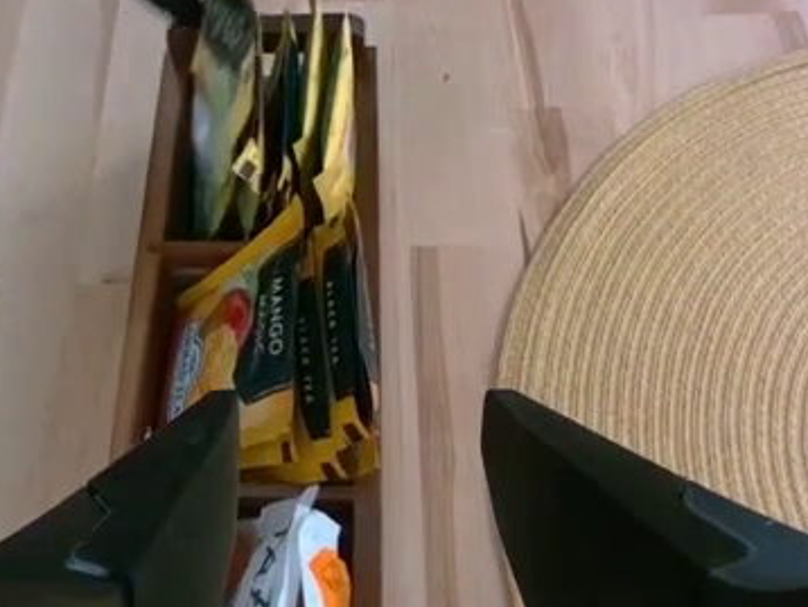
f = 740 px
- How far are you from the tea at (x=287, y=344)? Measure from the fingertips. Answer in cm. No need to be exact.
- Approximately 8 centimeters.
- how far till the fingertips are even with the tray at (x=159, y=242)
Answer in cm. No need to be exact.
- About 12 centimeters, forward only.
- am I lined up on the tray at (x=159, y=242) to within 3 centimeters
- No
